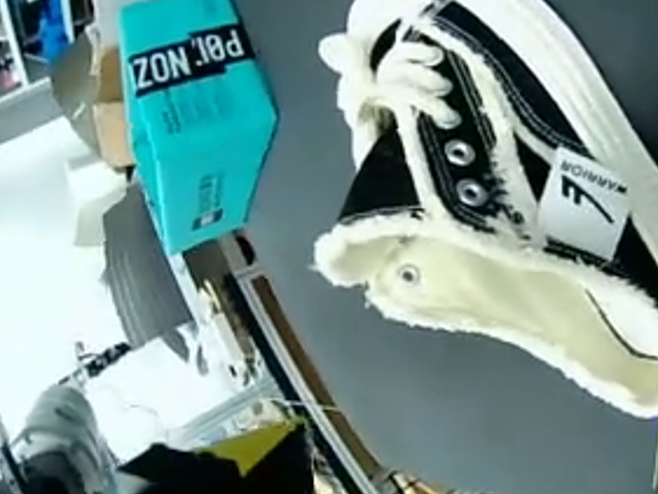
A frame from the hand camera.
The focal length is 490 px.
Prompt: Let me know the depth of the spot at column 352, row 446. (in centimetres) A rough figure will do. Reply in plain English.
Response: The spot at column 352, row 446 lies at roughly 142 centimetres from the camera.

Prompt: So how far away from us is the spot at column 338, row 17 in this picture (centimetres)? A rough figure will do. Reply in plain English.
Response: The spot at column 338, row 17 appears at a camera distance of 36 centimetres.

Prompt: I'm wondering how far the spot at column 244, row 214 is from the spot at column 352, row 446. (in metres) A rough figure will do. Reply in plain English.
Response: Going straight from the spot at column 352, row 446 to the spot at column 244, row 214 covers 0.92 metres.

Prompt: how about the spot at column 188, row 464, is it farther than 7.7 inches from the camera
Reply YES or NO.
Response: NO.

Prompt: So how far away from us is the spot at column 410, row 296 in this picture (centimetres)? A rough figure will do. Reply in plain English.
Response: In this image, the depth of the spot at column 410, row 296 is roughly 21 centimetres.

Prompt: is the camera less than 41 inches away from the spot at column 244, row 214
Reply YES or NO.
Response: YES.

